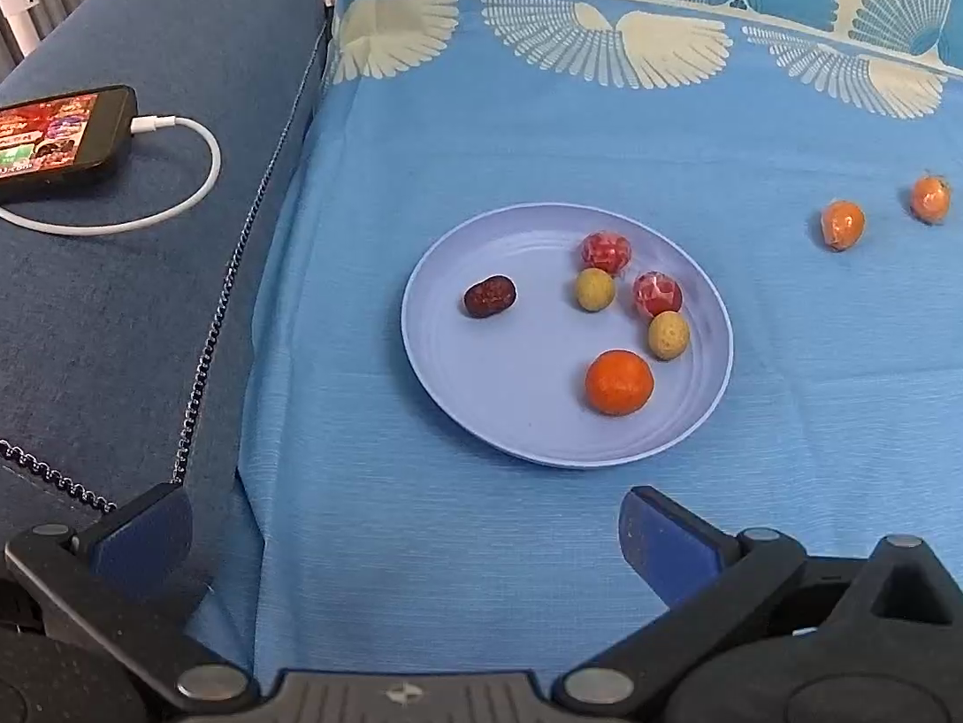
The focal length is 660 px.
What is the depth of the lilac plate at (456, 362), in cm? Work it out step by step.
Real span ≈ 20.0 cm
Edges: (402, 298), (730, 373)
Span in pixels = √((730 − 402)² + (373 − 298)²) = 336 px
Depth = focal length × real span / span in pixels = 660 × 20.0 / 336 = 39.3 cm
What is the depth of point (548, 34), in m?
0.627
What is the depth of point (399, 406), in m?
0.369
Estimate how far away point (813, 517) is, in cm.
30.4
